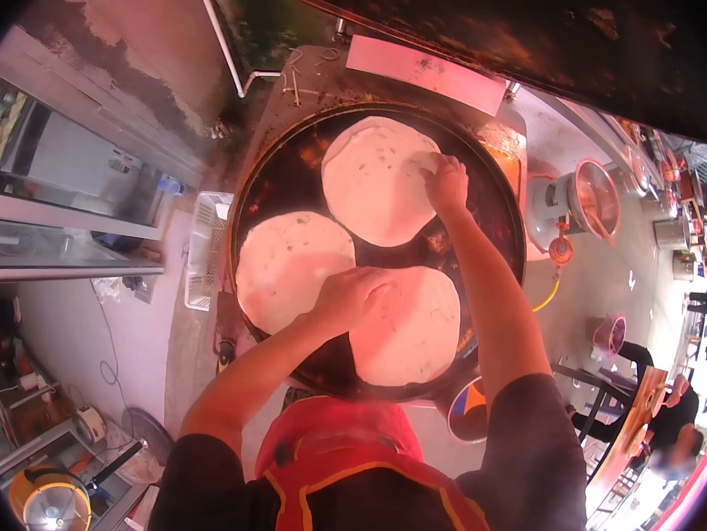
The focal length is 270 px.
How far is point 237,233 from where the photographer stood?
1.499 feet

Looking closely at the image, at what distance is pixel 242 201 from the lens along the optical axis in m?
0.455

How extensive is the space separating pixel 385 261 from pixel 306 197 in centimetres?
18.3

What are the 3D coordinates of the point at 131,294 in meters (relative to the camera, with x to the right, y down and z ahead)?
(-1.156, 0.147, 1.057)

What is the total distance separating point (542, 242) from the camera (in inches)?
29.56

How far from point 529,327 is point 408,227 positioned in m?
0.293

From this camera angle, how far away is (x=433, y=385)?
48.5 centimetres

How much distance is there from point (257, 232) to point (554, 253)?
31.37 inches

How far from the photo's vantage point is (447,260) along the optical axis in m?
0.503

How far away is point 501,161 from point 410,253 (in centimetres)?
34.4

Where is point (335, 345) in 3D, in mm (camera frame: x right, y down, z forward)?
(-33, 143, 473)

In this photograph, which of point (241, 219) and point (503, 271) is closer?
point (503, 271)

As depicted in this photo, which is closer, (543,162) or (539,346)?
(539,346)

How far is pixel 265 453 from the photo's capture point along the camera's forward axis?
1.426 feet

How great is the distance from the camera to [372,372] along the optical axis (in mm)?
480

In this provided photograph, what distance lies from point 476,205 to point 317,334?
15.83 inches

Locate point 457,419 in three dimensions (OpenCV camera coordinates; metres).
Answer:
(0.228, 0.332, 0.489)

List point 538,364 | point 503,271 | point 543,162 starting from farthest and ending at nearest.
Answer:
point 543,162, point 503,271, point 538,364

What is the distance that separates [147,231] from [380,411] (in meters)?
1.319

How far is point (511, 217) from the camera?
1.675ft

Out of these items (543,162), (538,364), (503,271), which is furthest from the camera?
(543,162)

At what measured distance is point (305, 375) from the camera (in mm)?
459

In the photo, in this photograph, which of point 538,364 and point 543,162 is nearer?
point 538,364
